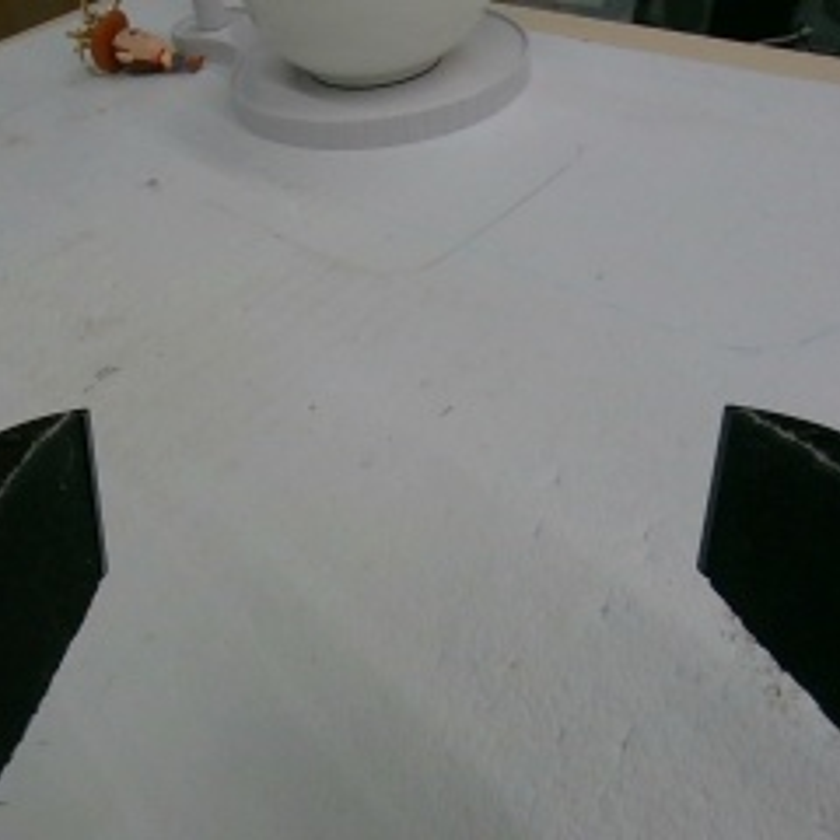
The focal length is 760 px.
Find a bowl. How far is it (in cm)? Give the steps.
Position in the image: (362, 43)
Edges: (267, 43), (456, 43)
Apparent size = 456 - 267 = 189 px
Actual size ~ 9.5 cm
Depth = focal length * actual size / apparent size = 760 * 9.5 / 189 = 38.2 cm
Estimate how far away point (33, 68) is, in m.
0.54
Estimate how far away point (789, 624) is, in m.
0.09
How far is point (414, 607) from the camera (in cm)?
19.6
